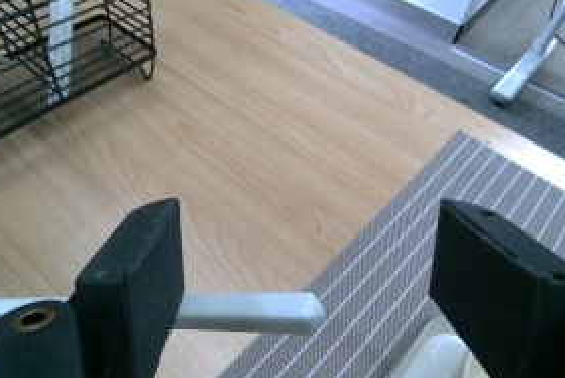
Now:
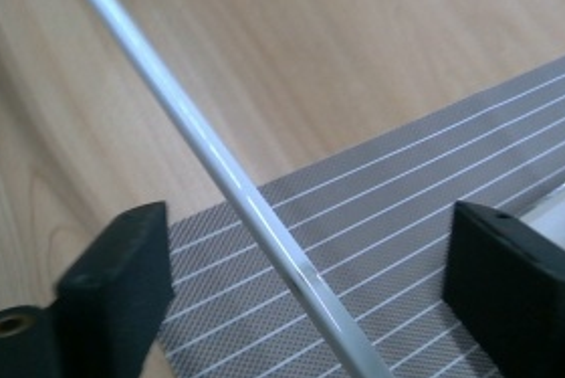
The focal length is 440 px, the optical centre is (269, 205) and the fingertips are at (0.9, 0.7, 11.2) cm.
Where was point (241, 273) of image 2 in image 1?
out of view
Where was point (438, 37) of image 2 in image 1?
[261, 242]
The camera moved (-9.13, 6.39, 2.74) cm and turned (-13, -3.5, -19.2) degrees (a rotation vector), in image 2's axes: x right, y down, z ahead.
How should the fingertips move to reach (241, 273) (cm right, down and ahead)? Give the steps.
In image 1: out of view, so can't triangulate
Depth by eye ≈ 19.6 cm
Right of the camera = (x − centre x) × depth / focal length = (241 − 269) × 19.6 / 440 = -1.2 cm
Down from the camera = (y − centre y) × depth / focal length = (273 − 205) × 19.6 / 440 = 3.0 cm
Offset = (right, down, depth) − fingertips = (-1.2, 3.0, 19.6) − (0.9, 0.7, 11.2) = (-2.1, 2.3, 8.4) cm
Between the fingers? no
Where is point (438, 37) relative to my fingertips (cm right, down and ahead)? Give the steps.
In image 1: (261, 242)
Lens distortion: small
Without the rotation = (261, 242) rotated by (13, 3.5, 19.2) degrees = (292, 143)
Disparity in x = 292 − 438 = -146 px
Pixels from centre = 292 − 269 = 23 px
Depth = (focal length × move right − pixels from centre × move ahead) / disparity = (440 × (-9.13) − 23 × 2.74) / (-146) = (-4017.2 − 63.02) / (-146) = -4080.22 / (-146) = 27.9 cm
Right of the camera = (x − centre x) × depth / focal length = (438 − 269) × 27.9 / 440 = 10.7 cm
Down from the camera = (y − centre y) × depth / focal length = (37 − 205) × 27.9 / 440 = -10.7 cm
Offset = (right, down, depth) − fingertips = (10.7, -10.7, 27.9) − (0.9, 0.7, 11.2) = (9.8, -11.4, 16.7) cm
Between the fingers? no
